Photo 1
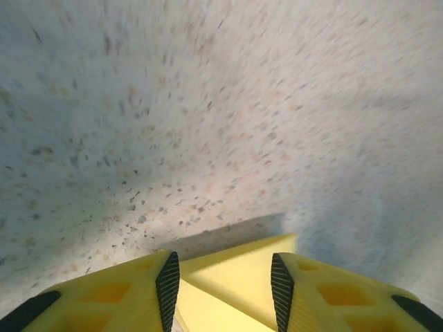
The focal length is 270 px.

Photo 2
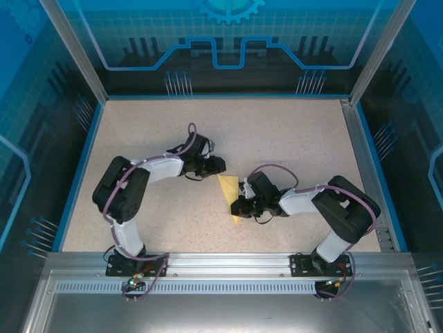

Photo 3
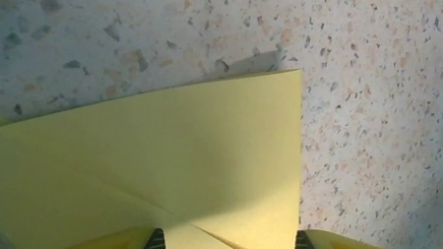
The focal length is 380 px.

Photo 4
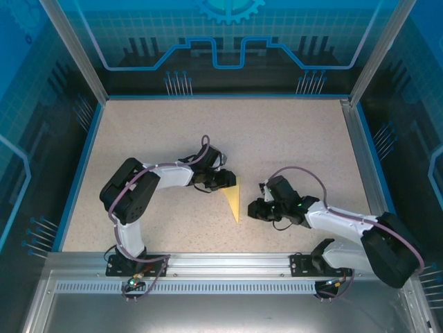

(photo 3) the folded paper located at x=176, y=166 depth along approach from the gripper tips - 0.8 cm
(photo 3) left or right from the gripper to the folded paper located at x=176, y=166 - Left
